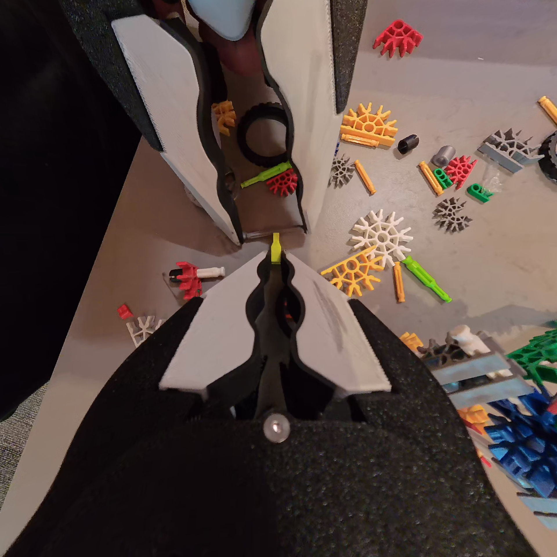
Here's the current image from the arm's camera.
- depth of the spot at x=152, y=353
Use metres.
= 0.072
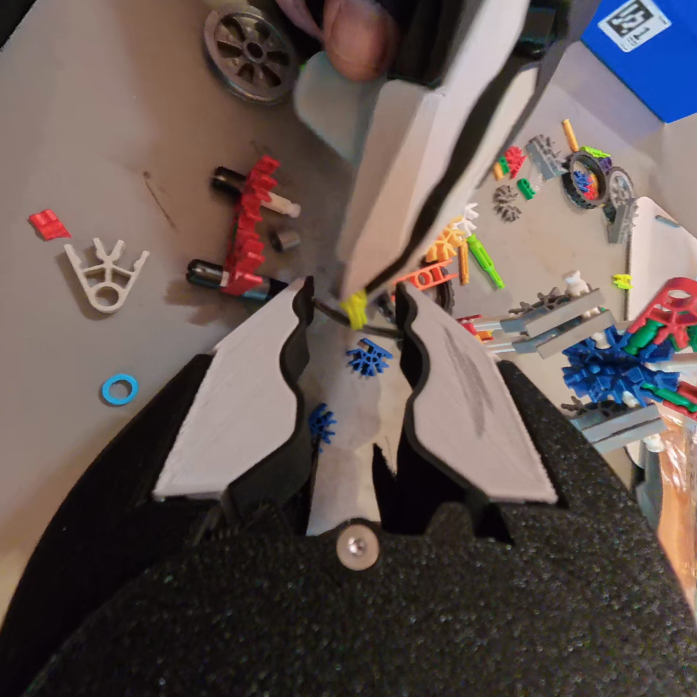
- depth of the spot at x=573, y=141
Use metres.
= 0.247
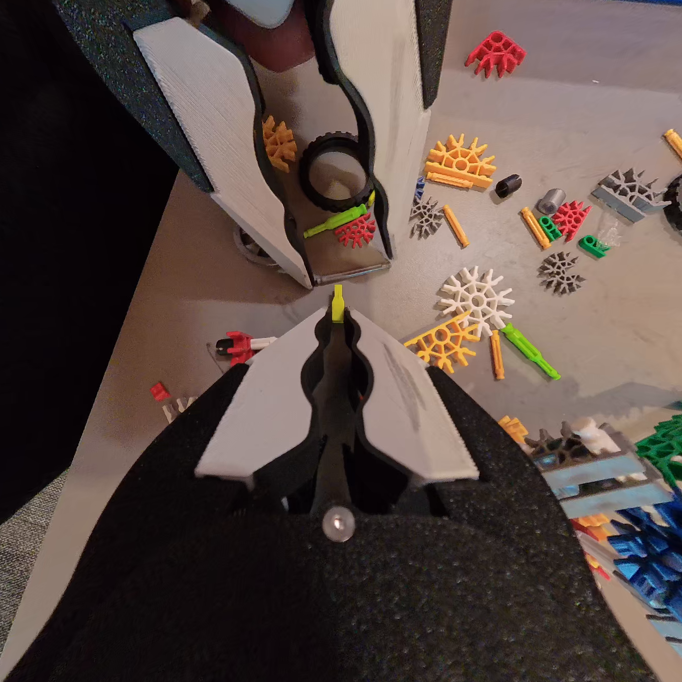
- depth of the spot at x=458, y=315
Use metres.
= 0.152
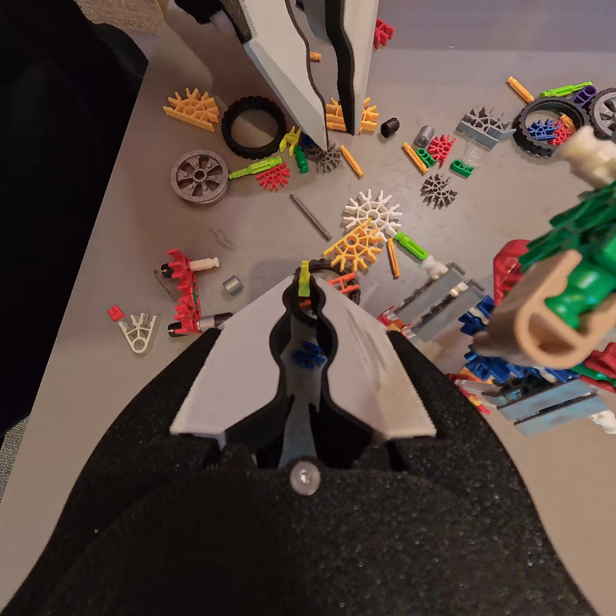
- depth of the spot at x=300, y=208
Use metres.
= 0.180
